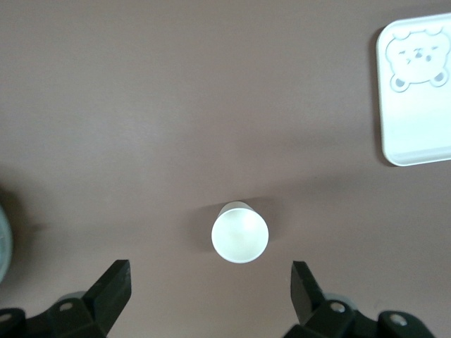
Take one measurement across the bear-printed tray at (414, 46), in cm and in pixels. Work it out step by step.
Physical size: about 22.4 cm
Opposite edges: (413, 18), (413, 164)
Size in pixels = 164 - 18 = 146 px
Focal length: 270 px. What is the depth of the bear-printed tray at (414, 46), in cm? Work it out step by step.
Depth = focal length * physical size / size in pixels = 270 * 22.4 / 146 = 41.4 cm
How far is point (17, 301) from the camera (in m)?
0.46
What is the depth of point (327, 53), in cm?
41.9
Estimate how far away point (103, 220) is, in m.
0.44
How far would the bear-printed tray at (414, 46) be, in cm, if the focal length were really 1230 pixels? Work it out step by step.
Depth = focal length * physical size / size in pixels = 1230 * 22.4 / 146 = 188.7 cm
